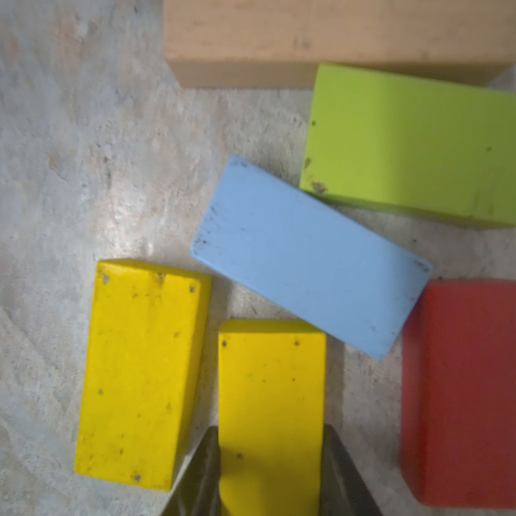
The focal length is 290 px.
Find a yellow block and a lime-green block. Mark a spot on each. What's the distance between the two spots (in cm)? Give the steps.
Yellow block: at (149, 312), depth ≈ 8.1 cm
Lime-green block: at (422, 147), depth ≈ 7.4 cm
Gap in the image plane ≈ 8.3 cm
Depth gap = 8.1 - 7.4 = 0.7 cm
Total distance = sqrt(gap in the image plane^2 + depth gap^2) = sqrt(8.3^2 + 0.7^2) = 8.3 cm
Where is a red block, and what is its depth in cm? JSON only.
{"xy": [467, 330], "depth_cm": 7.8}
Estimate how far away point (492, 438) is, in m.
0.080
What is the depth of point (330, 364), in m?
0.095
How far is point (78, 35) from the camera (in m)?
0.089
